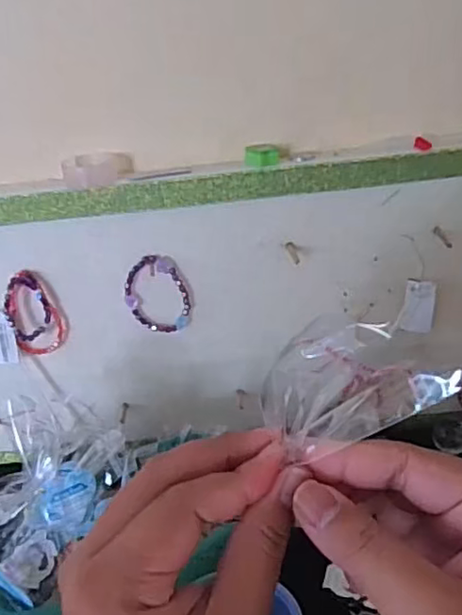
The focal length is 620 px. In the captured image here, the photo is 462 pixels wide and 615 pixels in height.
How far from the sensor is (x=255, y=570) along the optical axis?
0.211 metres

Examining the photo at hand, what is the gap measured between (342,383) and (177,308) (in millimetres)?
195

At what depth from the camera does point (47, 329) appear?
628 millimetres

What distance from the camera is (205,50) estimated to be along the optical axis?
59.6 centimetres

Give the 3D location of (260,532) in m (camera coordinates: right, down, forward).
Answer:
(0.011, 0.082, 0.217)

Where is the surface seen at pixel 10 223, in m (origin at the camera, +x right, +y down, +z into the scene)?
(-0.209, -0.079, 0.593)

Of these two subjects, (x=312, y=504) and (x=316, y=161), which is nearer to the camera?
(x=312, y=504)

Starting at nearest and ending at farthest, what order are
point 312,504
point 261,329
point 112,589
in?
point 112,589 < point 312,504 < point 261,329

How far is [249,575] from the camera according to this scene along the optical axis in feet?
0.689

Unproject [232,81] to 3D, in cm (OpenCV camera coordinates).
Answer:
(0.1, -20.8, 60.6)

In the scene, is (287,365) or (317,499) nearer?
(317,499)

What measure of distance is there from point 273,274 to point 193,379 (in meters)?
0.150

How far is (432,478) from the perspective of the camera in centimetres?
21.9

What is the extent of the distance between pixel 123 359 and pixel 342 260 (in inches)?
10.07

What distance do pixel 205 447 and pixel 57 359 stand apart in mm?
465

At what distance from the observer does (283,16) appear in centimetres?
59.2

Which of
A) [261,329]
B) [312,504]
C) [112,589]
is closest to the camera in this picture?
[112,589]

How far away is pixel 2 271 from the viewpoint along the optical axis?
0.624 meters

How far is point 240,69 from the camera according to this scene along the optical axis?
1.981 ft

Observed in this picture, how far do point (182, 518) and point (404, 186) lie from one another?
0.469 metres

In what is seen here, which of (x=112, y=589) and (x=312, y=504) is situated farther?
(x=312, y=504)

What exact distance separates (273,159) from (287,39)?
107 mm

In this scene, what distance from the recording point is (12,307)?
62.0 centimetres
